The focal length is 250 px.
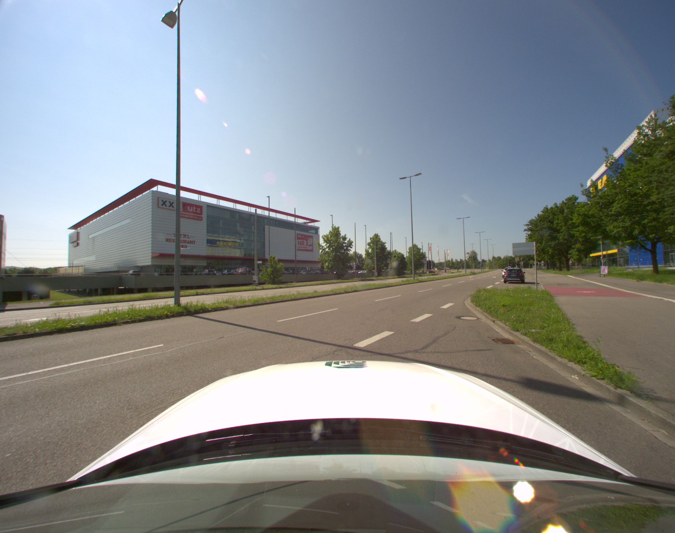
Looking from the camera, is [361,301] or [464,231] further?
[464,231]

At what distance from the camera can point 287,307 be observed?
35.9ft

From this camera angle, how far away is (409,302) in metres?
11.9

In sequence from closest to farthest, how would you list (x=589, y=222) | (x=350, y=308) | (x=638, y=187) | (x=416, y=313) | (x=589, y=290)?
1. (x=416, y=313)
2. (x=350, y=308)
3. (x=589, y=290)
4. (x=638, y=187)
5. (x=589, y=222)

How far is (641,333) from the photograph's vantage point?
17.0 feet

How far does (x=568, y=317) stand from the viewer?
22.9 feet

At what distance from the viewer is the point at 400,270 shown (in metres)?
70.5

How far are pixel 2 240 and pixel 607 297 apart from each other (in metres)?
36.1

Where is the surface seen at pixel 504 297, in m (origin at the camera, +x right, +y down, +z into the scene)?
(6.73, 1.31, 10.46)

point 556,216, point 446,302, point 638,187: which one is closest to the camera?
point 446,302

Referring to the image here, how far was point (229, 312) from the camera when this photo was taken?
9.78 meters

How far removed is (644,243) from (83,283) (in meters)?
64.9

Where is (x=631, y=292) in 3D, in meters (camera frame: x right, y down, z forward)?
(15.23, 1.41, 13.28)

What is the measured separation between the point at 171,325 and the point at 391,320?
21.6 feet

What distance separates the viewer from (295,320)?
7.97 m

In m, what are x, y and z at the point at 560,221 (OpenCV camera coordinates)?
(43.39, -8.61, 50.34)

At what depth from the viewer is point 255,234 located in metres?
32.1

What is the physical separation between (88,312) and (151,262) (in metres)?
72.5

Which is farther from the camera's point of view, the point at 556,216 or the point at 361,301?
the point at 556,216

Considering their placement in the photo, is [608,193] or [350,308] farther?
[608,193]

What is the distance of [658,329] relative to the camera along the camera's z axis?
213 inches

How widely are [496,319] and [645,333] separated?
2.68m

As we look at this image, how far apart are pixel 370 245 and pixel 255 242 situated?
3435 cm
